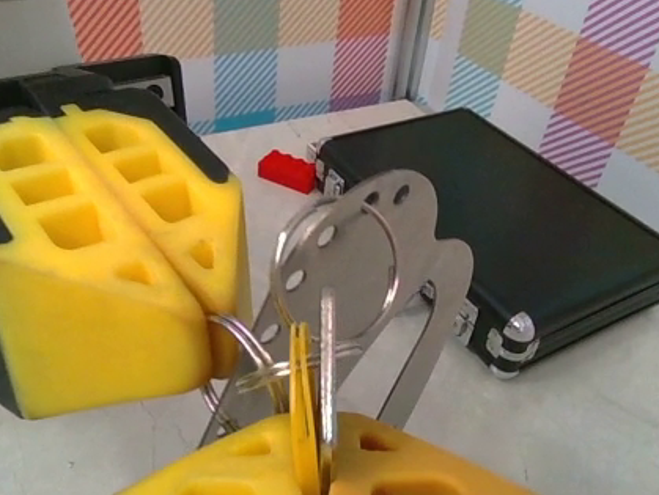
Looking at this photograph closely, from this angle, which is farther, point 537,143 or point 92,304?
point 537,143

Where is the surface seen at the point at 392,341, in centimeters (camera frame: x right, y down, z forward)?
(5.1, 7.7, 51.5)

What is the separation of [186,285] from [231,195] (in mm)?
25

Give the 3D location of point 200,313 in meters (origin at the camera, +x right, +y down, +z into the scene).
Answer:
(-0.020, 0.010, 0.097)

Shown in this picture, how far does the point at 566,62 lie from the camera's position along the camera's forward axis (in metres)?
0.673

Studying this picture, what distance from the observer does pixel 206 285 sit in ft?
0.332

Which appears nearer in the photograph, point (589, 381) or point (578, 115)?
point (589, 381)

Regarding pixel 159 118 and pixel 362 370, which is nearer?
pixel 159 118

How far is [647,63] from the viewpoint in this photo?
23.35 inches

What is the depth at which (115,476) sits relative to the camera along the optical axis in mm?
399

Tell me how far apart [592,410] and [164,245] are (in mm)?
453

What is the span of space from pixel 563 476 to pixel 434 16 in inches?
24.57

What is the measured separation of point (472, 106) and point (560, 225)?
31.5cm

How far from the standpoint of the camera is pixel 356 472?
74 millimetres

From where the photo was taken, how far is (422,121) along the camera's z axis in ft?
2.222

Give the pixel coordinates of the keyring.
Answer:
(239, 333)

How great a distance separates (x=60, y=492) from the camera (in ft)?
1.271

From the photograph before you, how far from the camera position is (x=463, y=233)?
528 mm
